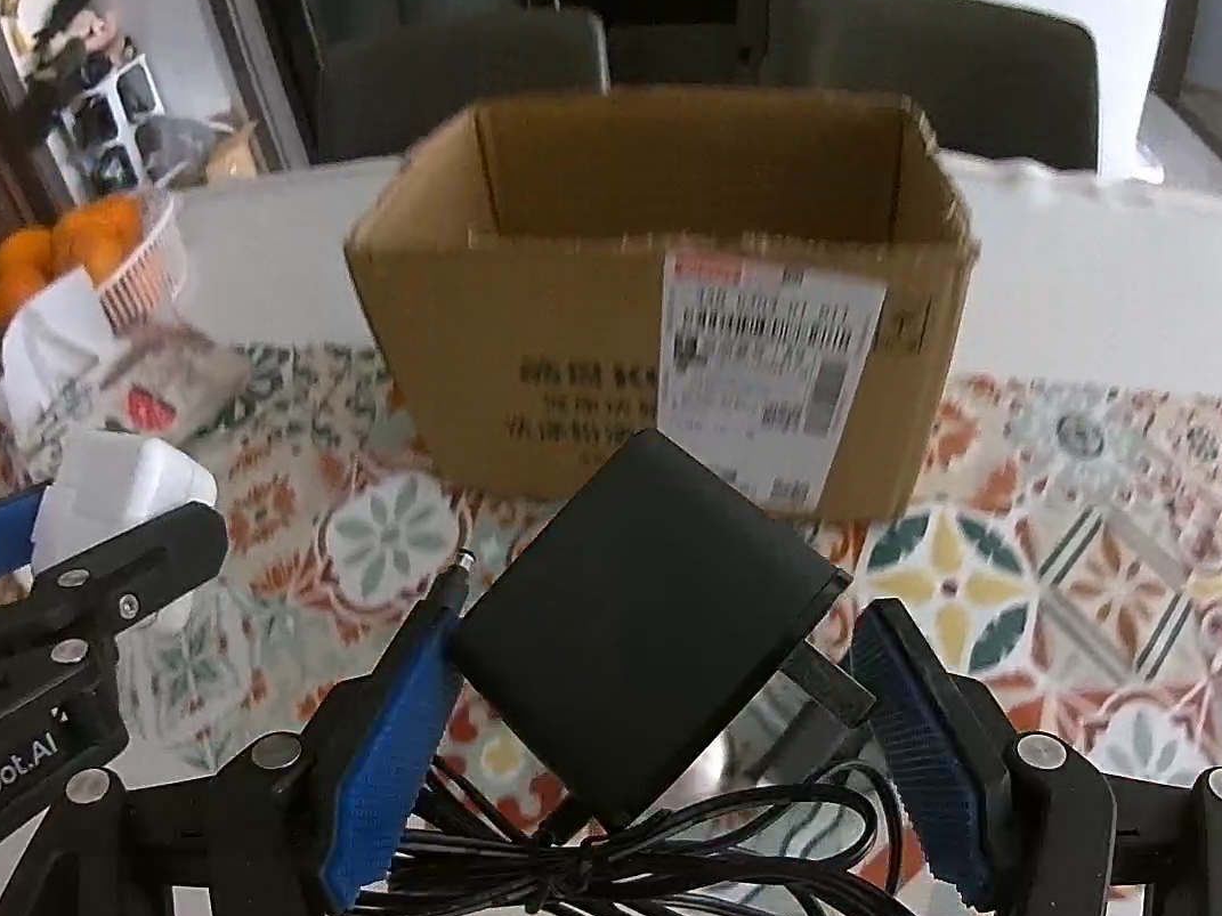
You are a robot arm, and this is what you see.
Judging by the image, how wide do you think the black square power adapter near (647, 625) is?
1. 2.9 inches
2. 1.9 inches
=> 2. 1.9 inches
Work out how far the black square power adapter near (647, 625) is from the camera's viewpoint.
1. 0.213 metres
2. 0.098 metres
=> 2. 0.098 metres
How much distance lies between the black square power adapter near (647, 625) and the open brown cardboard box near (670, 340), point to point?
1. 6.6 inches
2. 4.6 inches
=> 1. 6.6 inches
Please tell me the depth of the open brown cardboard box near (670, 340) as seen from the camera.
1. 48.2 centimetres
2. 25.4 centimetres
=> 2. 25.4 centimetres
